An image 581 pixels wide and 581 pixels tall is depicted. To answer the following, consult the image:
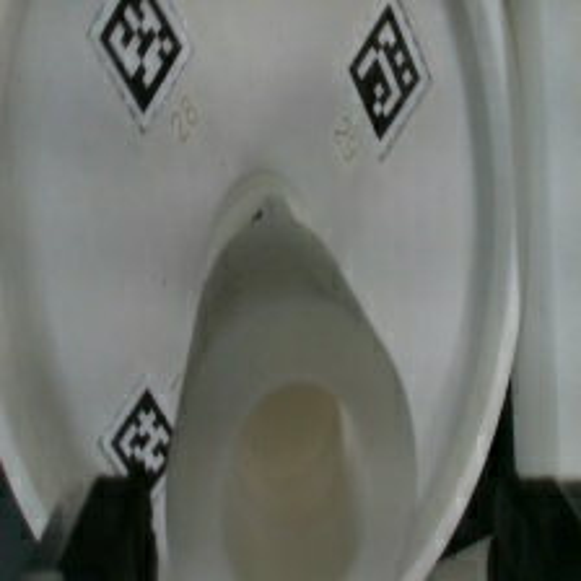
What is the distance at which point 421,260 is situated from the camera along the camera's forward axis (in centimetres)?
17.2

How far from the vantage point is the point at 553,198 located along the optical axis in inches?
5.94

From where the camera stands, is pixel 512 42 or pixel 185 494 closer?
pixel 185 494

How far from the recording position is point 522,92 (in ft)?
0.501

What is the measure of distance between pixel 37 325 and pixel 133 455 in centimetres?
4.6

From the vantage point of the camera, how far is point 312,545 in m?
0.082

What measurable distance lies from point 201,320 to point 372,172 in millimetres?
100

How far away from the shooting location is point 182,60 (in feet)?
0.489

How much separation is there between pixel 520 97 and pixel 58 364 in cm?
18.5

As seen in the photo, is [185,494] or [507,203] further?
[507,203]

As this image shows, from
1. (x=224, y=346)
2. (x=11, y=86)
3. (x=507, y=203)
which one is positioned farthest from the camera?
(x=507, y=203)

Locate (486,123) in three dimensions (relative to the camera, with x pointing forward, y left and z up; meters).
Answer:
(0.165, -0.077, 0.037)

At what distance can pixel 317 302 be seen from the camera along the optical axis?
0.216 ft

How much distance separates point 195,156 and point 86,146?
38mm

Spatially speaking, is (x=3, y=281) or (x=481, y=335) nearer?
(x=3, y=281)

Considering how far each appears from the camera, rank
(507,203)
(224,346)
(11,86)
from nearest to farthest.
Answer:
(224,346)
(11,86)
(507,203)

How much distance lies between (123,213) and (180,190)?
2.2 centimetres

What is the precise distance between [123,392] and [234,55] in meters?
0.087

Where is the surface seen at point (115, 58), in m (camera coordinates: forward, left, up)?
(0.146, 0.064, 0.045)

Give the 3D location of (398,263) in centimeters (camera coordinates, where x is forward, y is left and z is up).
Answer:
(17.1, -4.3, 0.5)

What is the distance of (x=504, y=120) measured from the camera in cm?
15.7

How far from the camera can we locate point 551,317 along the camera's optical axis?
0.159 m

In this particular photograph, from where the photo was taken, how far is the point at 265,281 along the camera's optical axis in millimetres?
70
